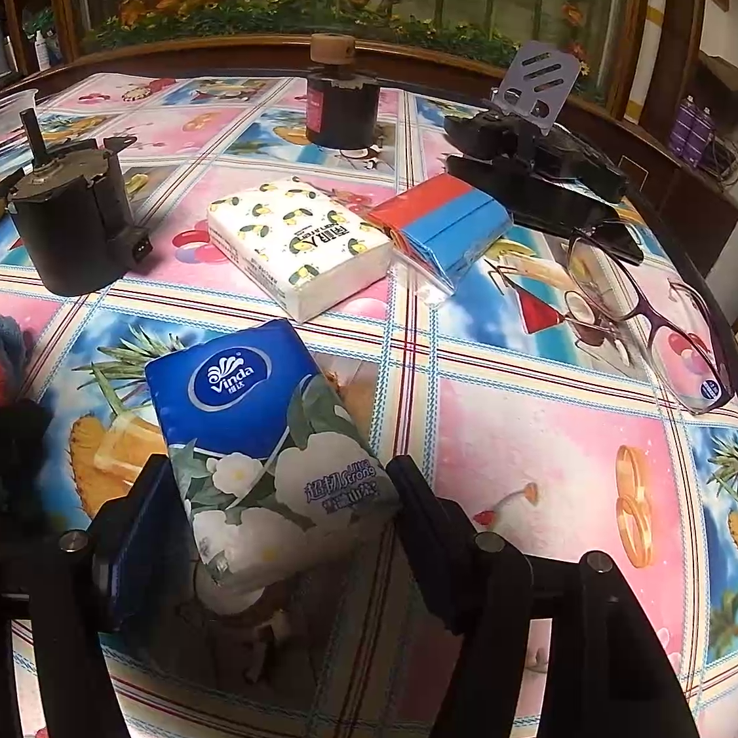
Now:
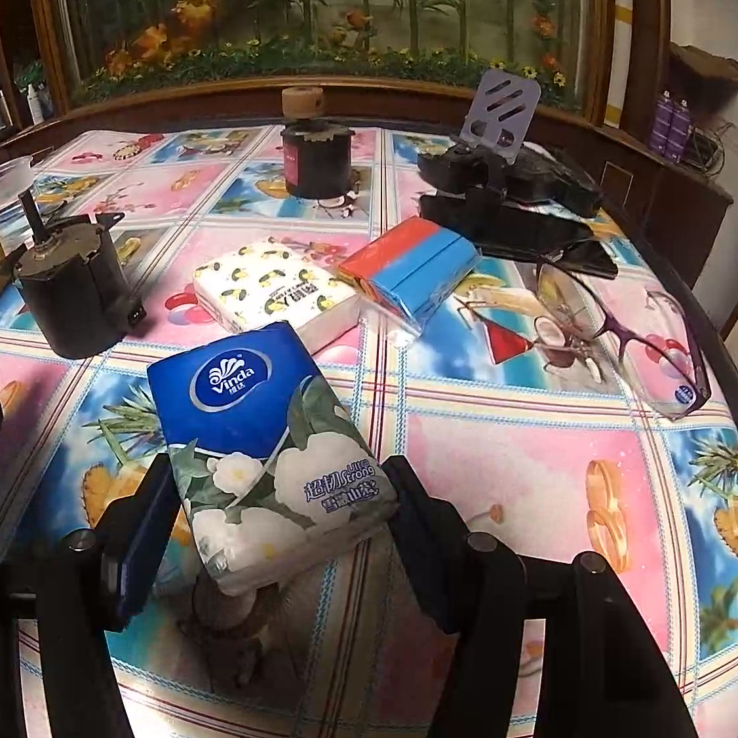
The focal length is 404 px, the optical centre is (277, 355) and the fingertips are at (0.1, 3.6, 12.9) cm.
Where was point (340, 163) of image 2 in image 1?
[368, 113]
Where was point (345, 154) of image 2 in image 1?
[373, 105]
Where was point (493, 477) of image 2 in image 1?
[527, 454]
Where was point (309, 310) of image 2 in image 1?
[339, 253]
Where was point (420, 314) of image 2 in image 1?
[453, 272]
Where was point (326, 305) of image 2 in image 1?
[357, 249]
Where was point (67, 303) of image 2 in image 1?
[66, 230]
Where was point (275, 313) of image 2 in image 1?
[301, 254]
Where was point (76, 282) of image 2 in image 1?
[77, 210]
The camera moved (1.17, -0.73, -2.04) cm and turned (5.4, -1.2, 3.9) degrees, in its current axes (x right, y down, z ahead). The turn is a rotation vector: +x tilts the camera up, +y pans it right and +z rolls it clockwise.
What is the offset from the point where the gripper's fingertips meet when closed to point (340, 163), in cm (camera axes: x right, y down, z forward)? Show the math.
Same point in image 1: (368, 113)
Lens distortion: too large to triangulate
Depth by eye ≈ 30.1 cm
Right of the camera ≈ 5.1 cm
Down from the camera ≈ -15.8 cm
Offset = (right, down, depth) - fingertips = (5.1, -15.8, 30.1) - (0.1, 3.6, 12.9) = (5.0, -19.4, 17.2) cm
Is that point where the fingertips would close? no
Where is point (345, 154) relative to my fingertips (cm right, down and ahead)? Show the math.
Same point in image 1: (373, 105)
Lens distortion: too large to triangulate
Depth by eye ≈ 29.8 cm
Right of the camera ≈ 5.6 cm
Down from the camera ≈ -16.5 cm
Offset = (right, down, depth) - fingertips = (5.6, -16.5, 29.8) - (0.1, 3.6, 12.9) = (5.5, -20.1, 16.9) cm
Is that point where the fingertips would close? no
